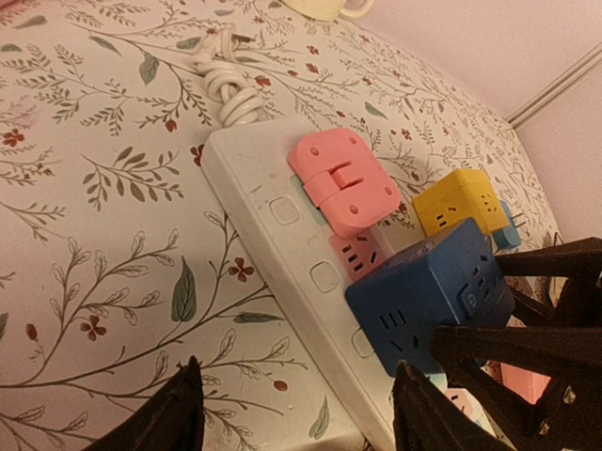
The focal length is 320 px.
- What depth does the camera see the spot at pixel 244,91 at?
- 7.8 inches.
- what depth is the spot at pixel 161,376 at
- 5.2 inches.
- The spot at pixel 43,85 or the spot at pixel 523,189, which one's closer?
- The spot at pixel 43,85.
